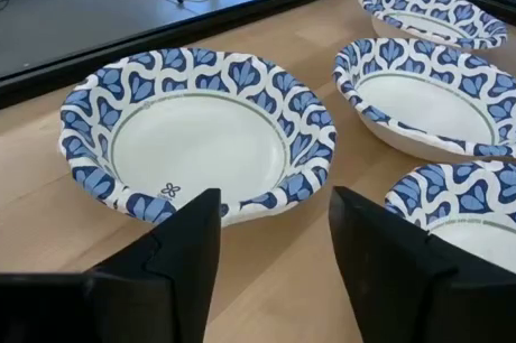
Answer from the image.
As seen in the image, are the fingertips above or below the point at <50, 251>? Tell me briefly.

The fingertips appear above the point at <50, 251> in the image.

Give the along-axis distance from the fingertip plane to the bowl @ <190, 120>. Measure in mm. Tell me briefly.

Along the tool axis, the bowl @ <190, 120> sits beyond the tool tip by 182 millimeters.

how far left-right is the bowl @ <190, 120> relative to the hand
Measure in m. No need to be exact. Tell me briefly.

The arm's lateral step to align the jaws with the bowl @ <190, 120> is 0.05 meters left.

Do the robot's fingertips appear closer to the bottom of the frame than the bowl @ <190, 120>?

Yes.

